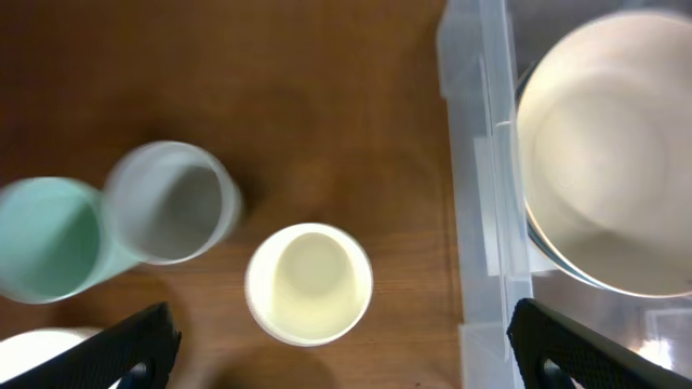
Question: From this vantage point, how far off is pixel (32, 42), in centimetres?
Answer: 31.7

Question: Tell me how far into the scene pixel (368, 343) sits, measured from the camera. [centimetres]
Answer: 30.4

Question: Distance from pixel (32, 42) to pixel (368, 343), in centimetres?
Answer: 40.6

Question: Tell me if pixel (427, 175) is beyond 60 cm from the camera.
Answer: No.

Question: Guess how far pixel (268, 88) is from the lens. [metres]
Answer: 0.320

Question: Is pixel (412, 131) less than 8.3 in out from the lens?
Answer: No.

